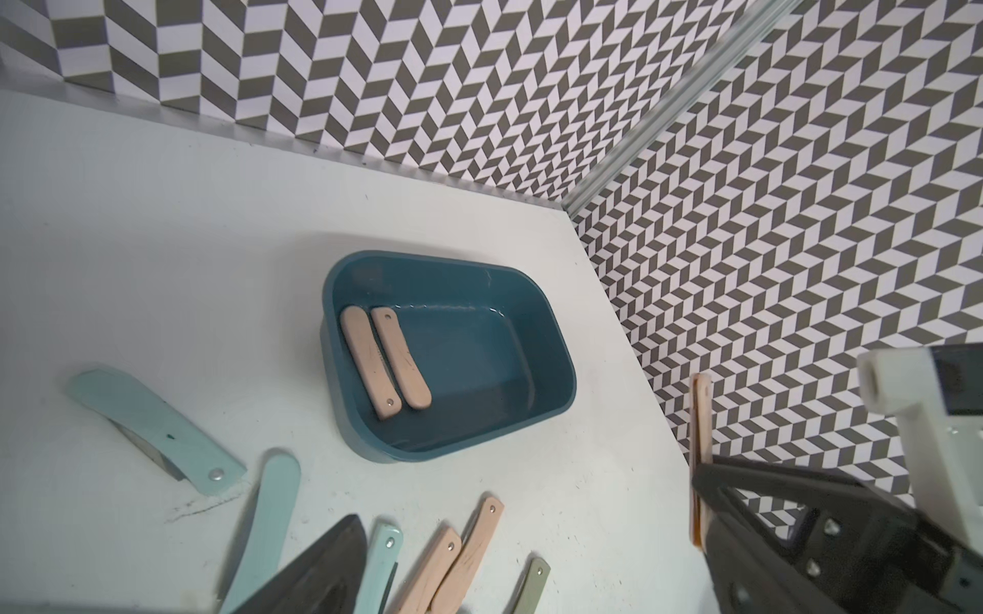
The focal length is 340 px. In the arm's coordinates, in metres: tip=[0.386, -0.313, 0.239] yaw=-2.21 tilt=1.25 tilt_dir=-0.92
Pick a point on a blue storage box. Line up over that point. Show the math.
Blue storage box: at (483, 335)
Spot straight below the gripper: (309, 579)
Offset right in the picture: about 0.112 m
Offset up in the picture: about 0.237 m
Picture right, in the arm's axes = (cos(yaw), sin(yaw)) = (cos(-2.21), sin(-2.21)) = (-0.597, -0.803)
Picture up, in the arm's axes = (-sin(yaw), cos(yaw)) = (0.803, -0.597)
Move = offset right * picture right + offset up * picture up = 0.112 * (-0.597, -0.803) + 0.237 * (0.803, -0.597) = (0.123, -0.231) m
Target = tip + move = (0.386, -0.313) + (0.123, -0.231) = (0.509, -0.544) m
Length of the move = sqrt(0.123^2 + (-0.231)^2) = 0.262 m
Already lined up (within 0.02 m)? 0.262 >= 0.02, so no
